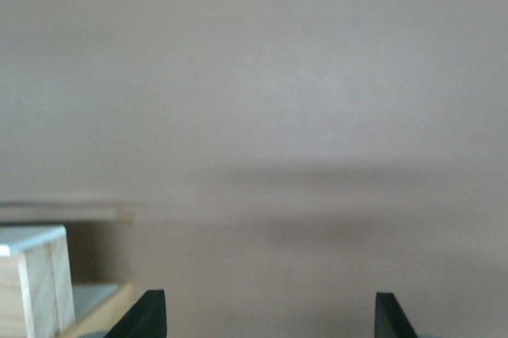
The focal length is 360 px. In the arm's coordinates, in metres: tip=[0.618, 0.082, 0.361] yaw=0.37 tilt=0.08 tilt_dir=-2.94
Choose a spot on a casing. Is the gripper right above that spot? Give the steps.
Casing: at (41, 289)
Going straight down, the gripper lands at: (308, 185)
Error right in the image ≈ -0.303 m
Error up in the image ≈ -0.100 m
Image right, in the arm's axes = (cos(yaw), sin(yaw)) = (cos(0.37), sin(0.37)) = (0.932, 0.362)
Image up, in the arm's axes = (-sin(yaw), cos(yaw)) = (-0.362, 0.932)
Move = error right × image right + error up × image up = -0.303 × (0.932, 0.362) + (-0.100) × (-0.362, 0.932) = (-0.246, -0.203) m
Target = tip + move = (0.618, 0.082) + (-0.246, -0.203) = (0.372, -0.121) m
Distance to move = √((-0.246)² + (-0.203)²) = 0.319 m
Lined up (within 0.02 m)? 0.319 ≥ 0.02, so no
